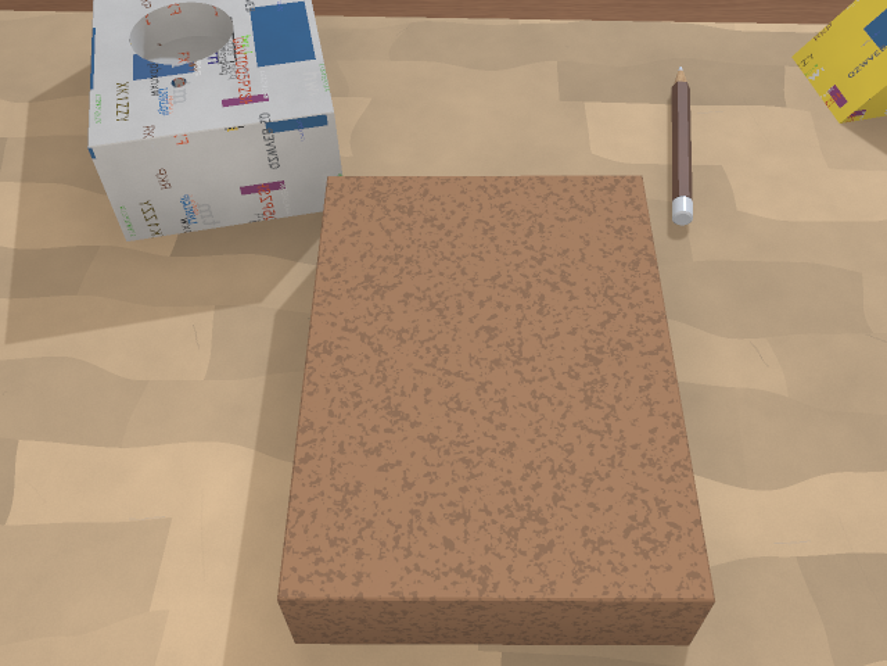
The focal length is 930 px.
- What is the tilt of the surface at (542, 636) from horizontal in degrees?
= 90
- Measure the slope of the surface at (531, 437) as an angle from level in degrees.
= 0
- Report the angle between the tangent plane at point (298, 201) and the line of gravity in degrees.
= 0
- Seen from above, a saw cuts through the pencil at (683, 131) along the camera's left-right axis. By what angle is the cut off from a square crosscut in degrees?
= 9
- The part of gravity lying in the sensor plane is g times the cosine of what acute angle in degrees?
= 53
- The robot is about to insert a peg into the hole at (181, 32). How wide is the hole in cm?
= 5
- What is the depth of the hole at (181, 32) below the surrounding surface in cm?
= 2
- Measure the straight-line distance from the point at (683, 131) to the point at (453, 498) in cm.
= 27
